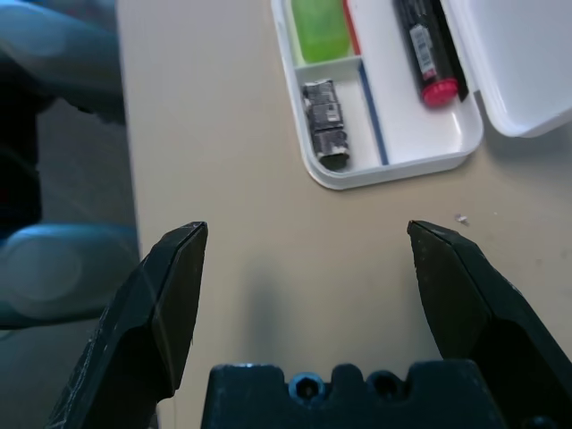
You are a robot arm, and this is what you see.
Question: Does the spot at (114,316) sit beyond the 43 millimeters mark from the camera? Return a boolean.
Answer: true

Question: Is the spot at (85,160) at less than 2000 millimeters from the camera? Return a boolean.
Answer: true

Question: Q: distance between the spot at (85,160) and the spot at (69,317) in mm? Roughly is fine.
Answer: 718

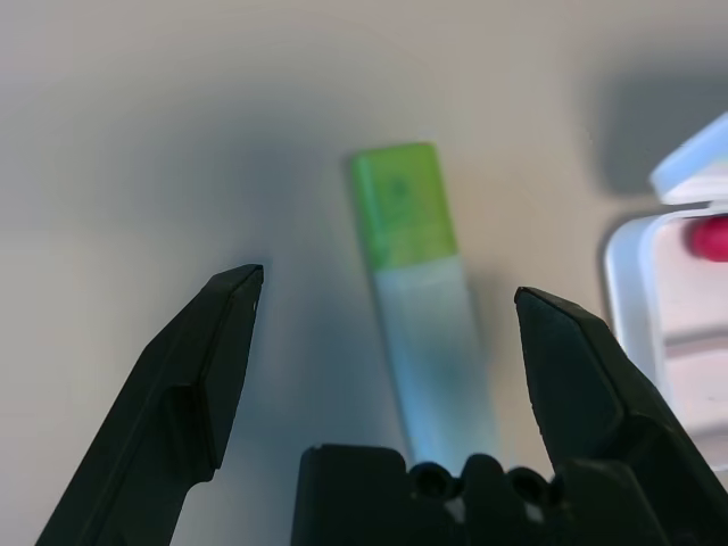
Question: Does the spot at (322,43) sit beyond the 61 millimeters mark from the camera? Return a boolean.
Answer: true

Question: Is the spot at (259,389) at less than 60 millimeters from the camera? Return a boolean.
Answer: false

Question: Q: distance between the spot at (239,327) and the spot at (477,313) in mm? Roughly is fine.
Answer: 75

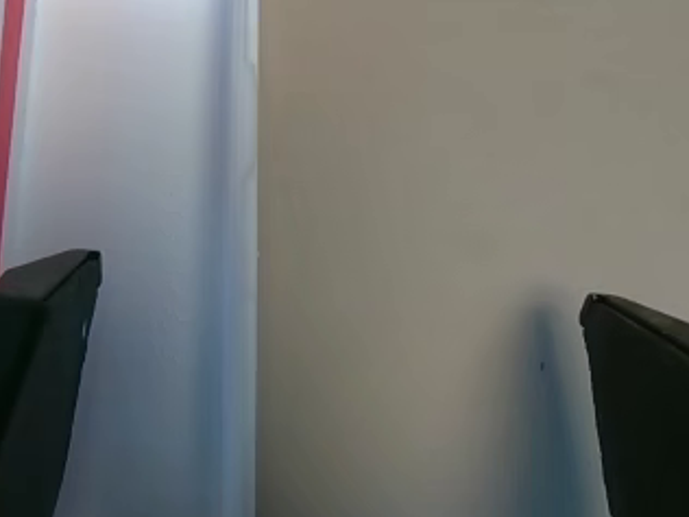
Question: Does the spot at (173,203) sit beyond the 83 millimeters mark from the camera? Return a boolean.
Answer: true

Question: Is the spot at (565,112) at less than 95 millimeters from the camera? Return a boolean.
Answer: false

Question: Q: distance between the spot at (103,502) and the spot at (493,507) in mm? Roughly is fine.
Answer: 55

